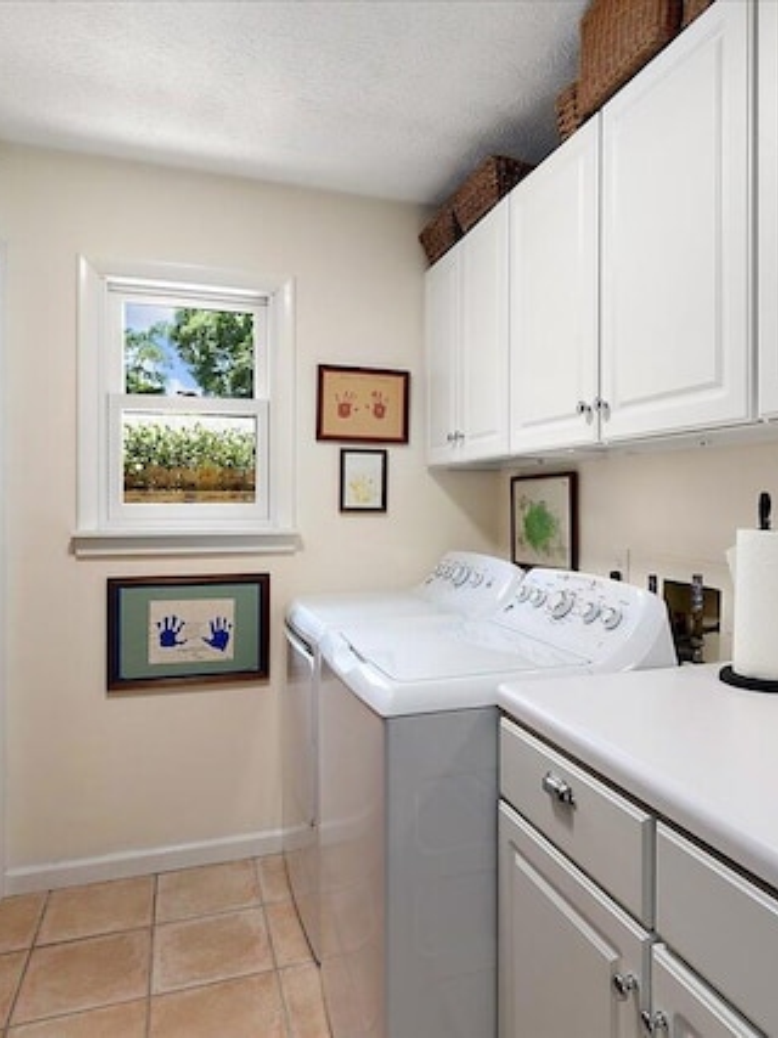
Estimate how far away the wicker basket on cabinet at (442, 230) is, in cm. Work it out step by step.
Endpoints: (447, 203), (428, 265)
True span ≈ 24.1 cm
Apparent span = √((447 - 428)² + (265 - 203)²) = 65 px
Focal length ≈ 690 px
Distance from the camera = focal length · true span / apparent span = 690 · 24.1 / 65 = 255.8 cm
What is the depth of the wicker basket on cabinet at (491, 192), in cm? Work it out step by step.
Endpoints: (459, 229), (527, 162)
True span ≈ 29.6 cm
Apparent span = √((527 - 459)² + (229 - 162)²) = 95 px
Distance from the camera = focal length · true span / apparent span = 690 · 29.6 / 95 = 215.0 cm
